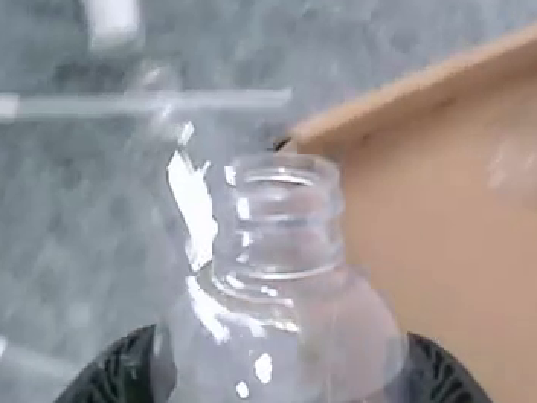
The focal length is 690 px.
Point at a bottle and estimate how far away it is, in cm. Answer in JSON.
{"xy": [282, 383], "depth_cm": 11.7}
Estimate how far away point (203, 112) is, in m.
0.244
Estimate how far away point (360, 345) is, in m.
0.121
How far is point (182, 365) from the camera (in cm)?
11.8
